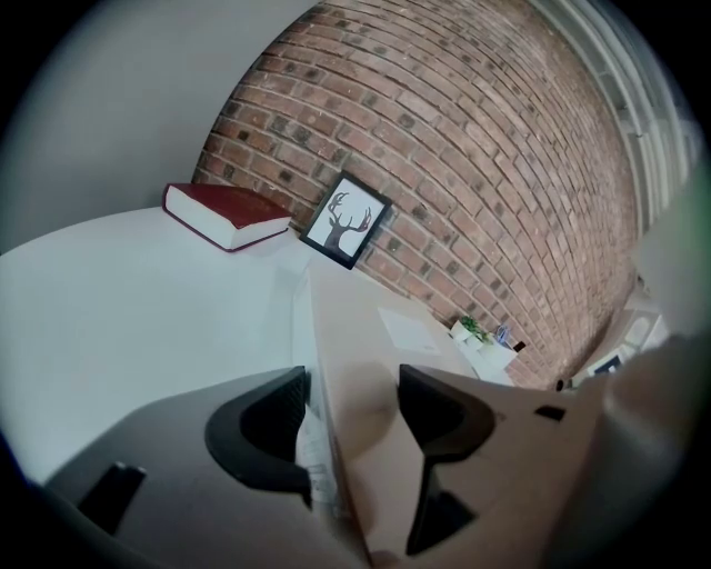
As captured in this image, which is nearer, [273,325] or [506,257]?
[273,325]

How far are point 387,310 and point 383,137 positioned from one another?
1.454 ft

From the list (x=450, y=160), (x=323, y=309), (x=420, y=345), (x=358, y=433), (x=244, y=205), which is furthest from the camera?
(x=450, y=160)

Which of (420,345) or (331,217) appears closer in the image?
(420,345)

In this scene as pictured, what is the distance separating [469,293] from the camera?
51.2 centimetres

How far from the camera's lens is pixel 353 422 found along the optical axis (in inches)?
2.75

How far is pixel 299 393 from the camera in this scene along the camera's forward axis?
0.076 m

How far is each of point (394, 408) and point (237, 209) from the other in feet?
1.024

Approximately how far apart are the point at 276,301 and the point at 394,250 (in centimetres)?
36.3

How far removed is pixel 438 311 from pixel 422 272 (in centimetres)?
16.4

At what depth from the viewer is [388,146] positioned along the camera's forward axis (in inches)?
13.78

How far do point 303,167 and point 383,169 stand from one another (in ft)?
0.681

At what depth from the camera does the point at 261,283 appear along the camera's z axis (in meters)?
0.198

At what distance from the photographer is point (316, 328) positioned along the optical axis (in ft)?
0.340

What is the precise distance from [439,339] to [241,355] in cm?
18.6

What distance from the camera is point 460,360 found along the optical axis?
0.154m

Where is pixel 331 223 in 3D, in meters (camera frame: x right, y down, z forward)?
(-0.057, -0.151, 0.397)

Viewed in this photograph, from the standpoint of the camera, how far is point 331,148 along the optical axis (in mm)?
357

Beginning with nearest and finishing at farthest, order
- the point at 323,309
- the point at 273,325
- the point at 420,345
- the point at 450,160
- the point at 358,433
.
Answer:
1. the point at 358,433
2. the point at 323,309
3. the point at 420,345
4. the point at 273,325
5. the point at 450,160

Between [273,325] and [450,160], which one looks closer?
[273,325]

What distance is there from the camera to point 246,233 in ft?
0.696

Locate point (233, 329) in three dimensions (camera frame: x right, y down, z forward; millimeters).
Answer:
(-108, 40, 130)

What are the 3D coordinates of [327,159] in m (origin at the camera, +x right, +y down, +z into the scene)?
(-0.070, -0.322, 0.369)
